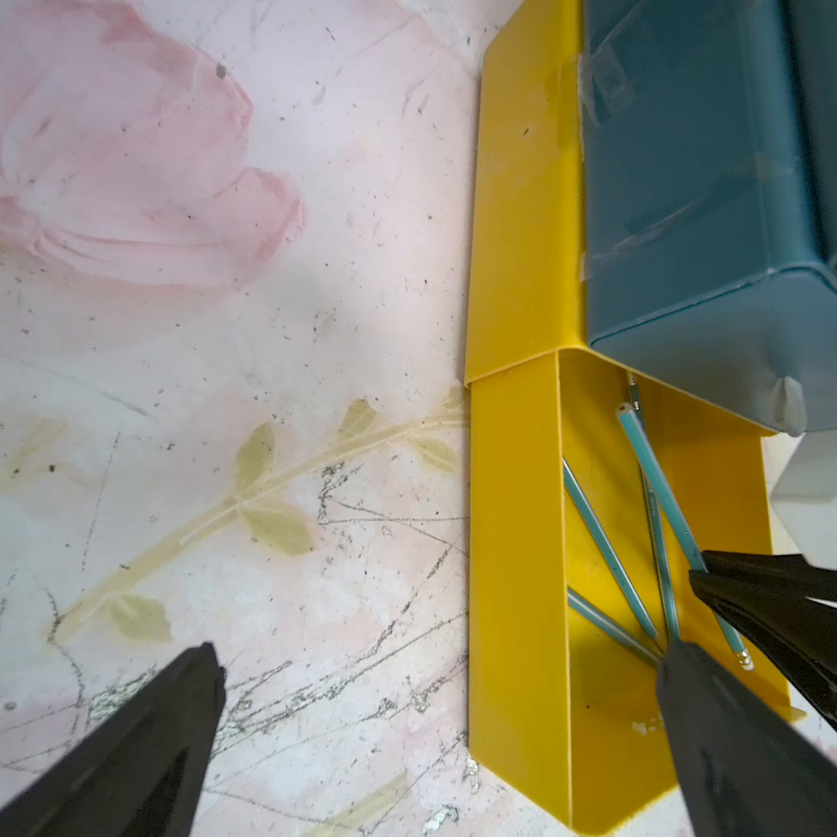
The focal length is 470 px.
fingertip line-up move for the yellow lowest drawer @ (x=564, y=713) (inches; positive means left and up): (-1.7, -3.1)
